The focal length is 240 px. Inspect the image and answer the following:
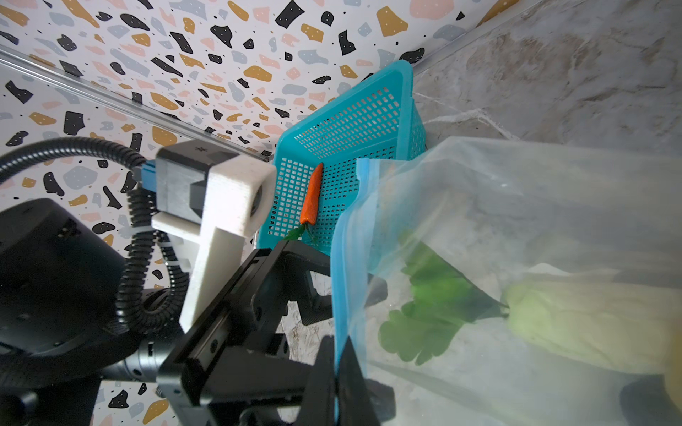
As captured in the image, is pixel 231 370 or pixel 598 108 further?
pixel 598 108

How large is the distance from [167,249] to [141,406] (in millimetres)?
813

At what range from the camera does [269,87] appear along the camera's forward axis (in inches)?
21.88

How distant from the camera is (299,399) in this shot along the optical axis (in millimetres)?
98

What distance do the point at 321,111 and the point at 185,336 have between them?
379mm

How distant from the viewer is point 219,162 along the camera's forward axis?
10.7 cm

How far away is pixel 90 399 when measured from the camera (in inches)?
6.00

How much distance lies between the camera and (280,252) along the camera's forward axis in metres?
0.175

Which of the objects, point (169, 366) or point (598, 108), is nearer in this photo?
point (169, 366)

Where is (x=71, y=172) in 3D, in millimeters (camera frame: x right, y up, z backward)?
(-665, 91, -600)

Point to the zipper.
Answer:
(343, 258)

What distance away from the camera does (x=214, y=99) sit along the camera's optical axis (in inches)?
24.36

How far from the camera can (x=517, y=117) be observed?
0.280 m

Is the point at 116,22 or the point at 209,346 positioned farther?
the point at 116,22

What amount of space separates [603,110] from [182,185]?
351 mm

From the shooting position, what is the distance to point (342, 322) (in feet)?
0.291

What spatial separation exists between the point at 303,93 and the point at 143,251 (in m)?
0.518

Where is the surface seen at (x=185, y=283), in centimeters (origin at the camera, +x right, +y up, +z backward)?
(-9.2, -4.2, -14.6)
